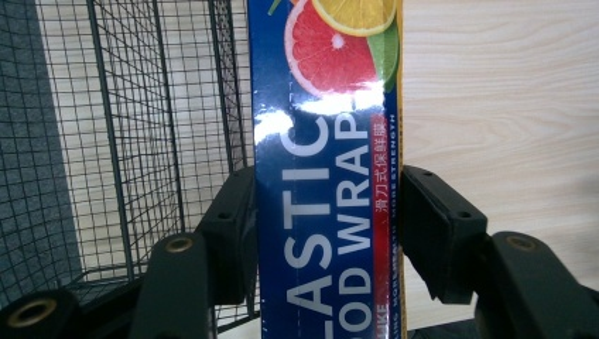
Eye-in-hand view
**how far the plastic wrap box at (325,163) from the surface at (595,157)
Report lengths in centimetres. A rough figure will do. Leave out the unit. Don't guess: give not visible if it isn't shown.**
51

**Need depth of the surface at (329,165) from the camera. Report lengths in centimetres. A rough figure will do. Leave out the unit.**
9

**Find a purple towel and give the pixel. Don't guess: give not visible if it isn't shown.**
not visible

